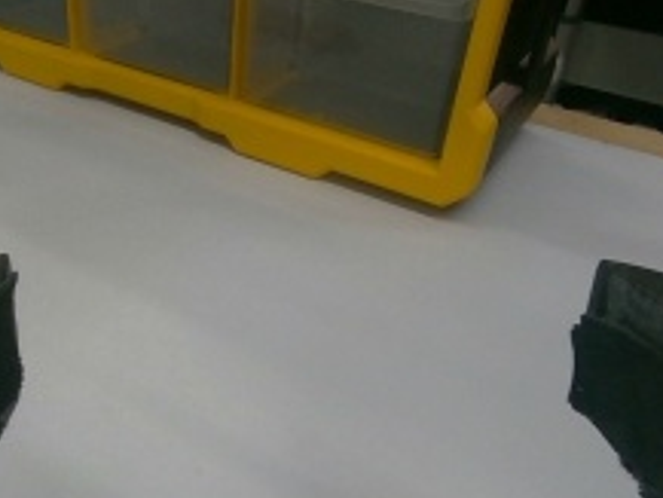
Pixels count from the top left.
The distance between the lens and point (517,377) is 245 mm.
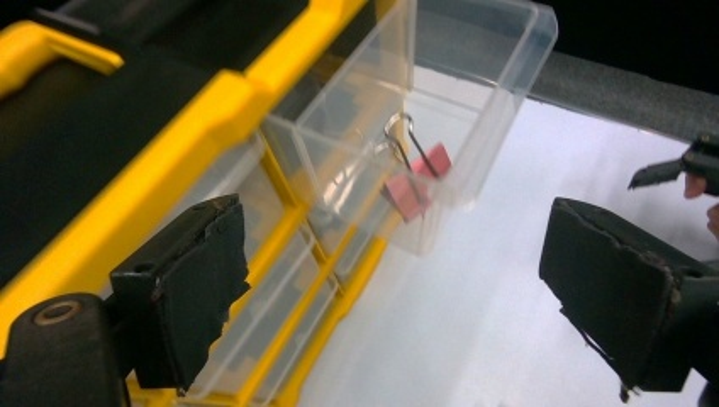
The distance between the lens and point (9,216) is 124 mm.
